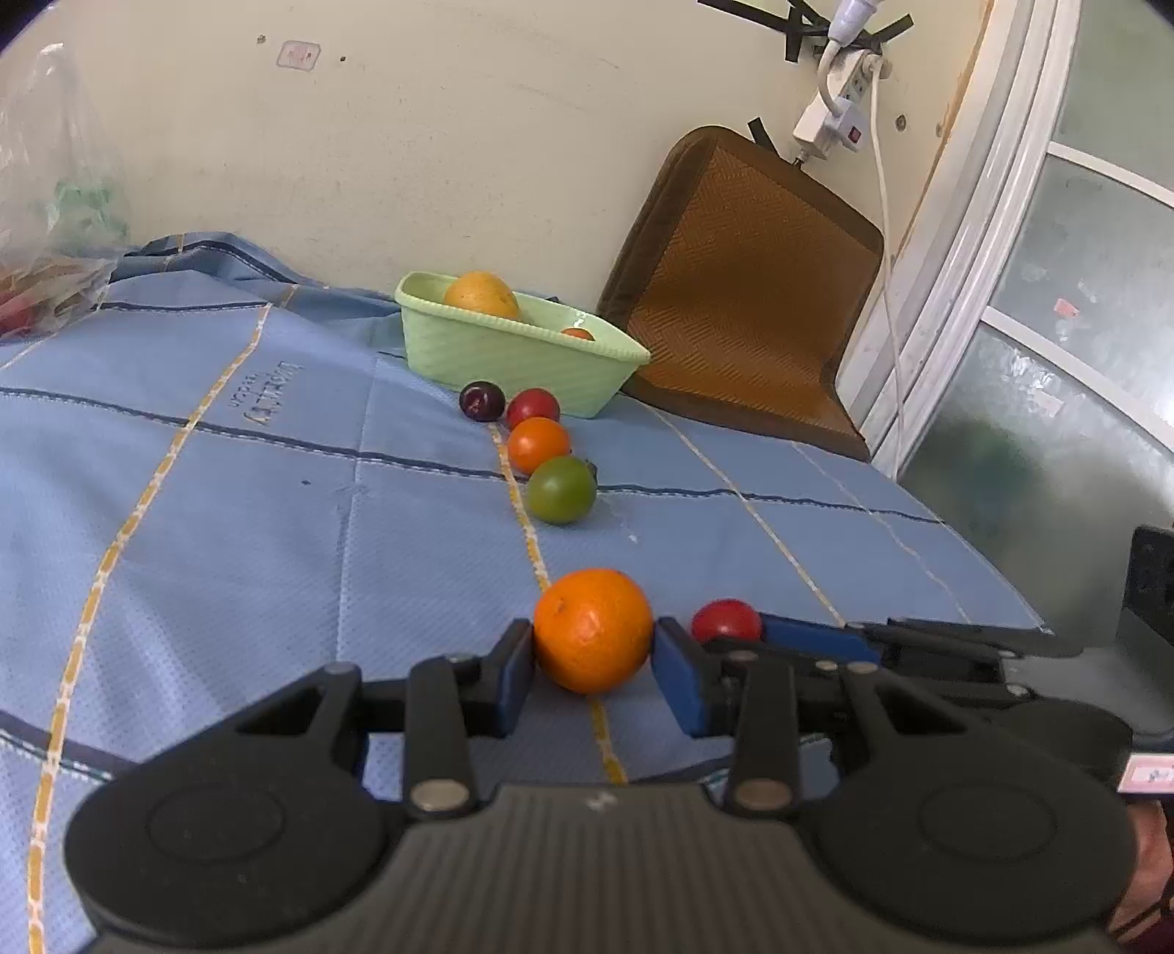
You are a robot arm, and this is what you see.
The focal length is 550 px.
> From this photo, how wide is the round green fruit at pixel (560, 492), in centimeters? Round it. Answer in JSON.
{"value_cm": 3}
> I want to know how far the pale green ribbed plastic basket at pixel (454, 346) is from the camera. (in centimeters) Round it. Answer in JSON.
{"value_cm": 31}
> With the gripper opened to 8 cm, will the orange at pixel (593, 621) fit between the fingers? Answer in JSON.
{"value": true}
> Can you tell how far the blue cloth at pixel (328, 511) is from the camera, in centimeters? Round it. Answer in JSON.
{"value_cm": 19}
